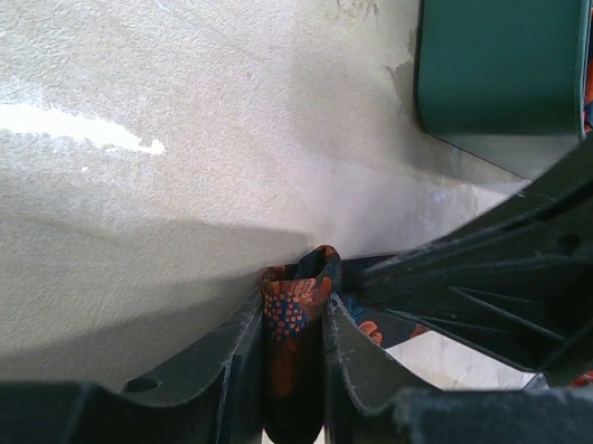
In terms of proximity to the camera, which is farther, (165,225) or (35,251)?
(165,225)

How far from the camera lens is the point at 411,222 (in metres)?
0.253

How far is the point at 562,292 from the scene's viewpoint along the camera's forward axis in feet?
0.524

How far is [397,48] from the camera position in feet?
0.750

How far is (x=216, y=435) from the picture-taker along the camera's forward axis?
77 millimetres

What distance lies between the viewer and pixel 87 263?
11.8 cm

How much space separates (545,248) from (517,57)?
105mm

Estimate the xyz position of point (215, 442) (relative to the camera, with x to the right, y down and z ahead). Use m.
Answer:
(-0.014, 0.038, 0.076)

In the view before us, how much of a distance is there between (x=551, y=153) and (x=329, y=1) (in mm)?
165

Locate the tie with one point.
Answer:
[290,330]

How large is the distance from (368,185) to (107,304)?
0.136 metres

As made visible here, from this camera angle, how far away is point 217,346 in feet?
0.311

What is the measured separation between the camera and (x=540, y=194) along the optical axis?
157 millimetres

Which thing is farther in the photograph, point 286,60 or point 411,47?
point 411,47

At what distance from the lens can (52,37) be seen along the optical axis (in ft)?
0.354

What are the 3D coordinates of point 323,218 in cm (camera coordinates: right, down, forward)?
(1.2, -0.1, 19.2)

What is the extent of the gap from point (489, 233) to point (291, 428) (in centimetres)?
10.0

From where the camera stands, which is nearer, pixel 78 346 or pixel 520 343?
pixel 78 346
